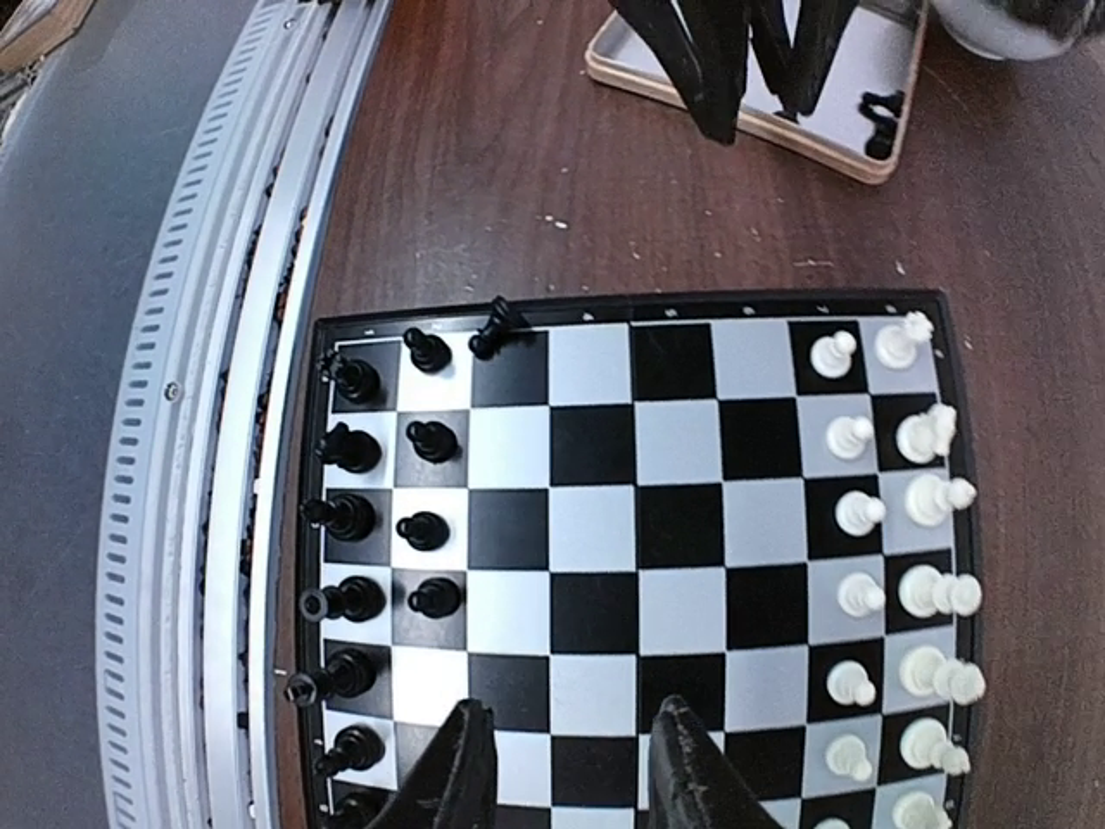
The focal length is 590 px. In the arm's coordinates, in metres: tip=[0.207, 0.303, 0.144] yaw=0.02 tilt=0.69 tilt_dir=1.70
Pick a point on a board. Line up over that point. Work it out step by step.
Board: at (594, 527)
Going straight down, the gripper lands at: (600, 645)
Offset right in the picture ≈ -0.001 m
Offset up in the picture ≈ 0.043 m
Picture right, in the arm's axes = (cos(yaw), sin(yaw)) = (cos(0.02), sin(0.02)) = (1.000, 0.020)
Picture up, in the arm's axes = (-sin(yaw), cos(yaw)) = (-0.020, 1.000)
Move = offset right × picture right + offset up × picture up = -0.001 × (1.000, 0.020) + 0.043 × (-0.020, 1.000) = (-0.002, 0.043) m
New position = tip + move = (0.207, 0.303) + (-0.002, 0.043) = (0.205, 0.346) m
Distance to move = √((-0.002)² + 0.043²) = 0.043 m
Already lined up (within 0.02 m)? 0.043 ≥ 0.02, so no
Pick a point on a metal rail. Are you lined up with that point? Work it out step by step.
Metal rail: at (208, 432)
Going straight down, the gripper lands at: (600, 645)
Offset right in the picture ≈ -0.196 m
Offset up in the picture ≈ 0.091 m
Picture right, in the arm's axes = (cos(yaw), sin(yaw)) = (cos(0.02), sin(0.02)) = (1.000, 0.020)
Picture up, in the arm's axes = (-sin(yaw), cos(yaw)) = (-0.020, 1.000)
Move = offset right × picture right + offset up × picture up = -0.196 × (1.000, 0.020) + 0.091 × (-0.020, 1.000) = (-0.198, 0.087) m
New position = tip + move = (0.207, 0.303) + (-0.198, 0.087) = (0.009, 0.390) m
Distance to move = √((-0.198)² + 0.087²) = 0.216 m
Lined up (within 0.02 m)? 0.216 ≥ 0.02, so no
